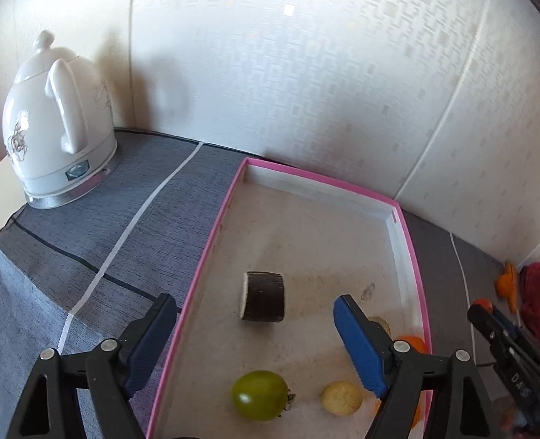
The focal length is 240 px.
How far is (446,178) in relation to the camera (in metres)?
0.25

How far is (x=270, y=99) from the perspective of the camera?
244mm

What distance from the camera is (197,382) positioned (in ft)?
0.40

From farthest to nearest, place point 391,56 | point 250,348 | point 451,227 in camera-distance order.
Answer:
point 451,227
point 391,56
point 250,348

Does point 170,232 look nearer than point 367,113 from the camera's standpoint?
Yes

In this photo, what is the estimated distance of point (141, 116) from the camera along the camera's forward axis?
0.938 ft

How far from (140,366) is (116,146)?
29.1cm

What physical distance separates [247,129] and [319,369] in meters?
0.27

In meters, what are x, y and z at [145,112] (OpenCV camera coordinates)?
(-0.175, -0.157, 0.280)

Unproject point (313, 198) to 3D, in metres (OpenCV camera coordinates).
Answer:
(0.050, -0.024, 0.265)

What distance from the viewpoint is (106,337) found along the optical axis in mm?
118

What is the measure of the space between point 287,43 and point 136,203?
226mm

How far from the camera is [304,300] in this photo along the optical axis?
18.1 cm

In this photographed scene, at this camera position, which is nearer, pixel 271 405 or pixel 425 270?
pixel 271 405

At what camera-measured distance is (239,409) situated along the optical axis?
0.337ft

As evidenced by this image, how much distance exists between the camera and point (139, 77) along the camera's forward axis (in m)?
0.24

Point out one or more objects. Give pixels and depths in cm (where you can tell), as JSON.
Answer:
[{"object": "tray", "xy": [218, 233], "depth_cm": 18.7}, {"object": "green tomato", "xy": [259, 395], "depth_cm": 10.3}, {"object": "white kettle", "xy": [56, 125]}]

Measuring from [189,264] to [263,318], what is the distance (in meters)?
0.08
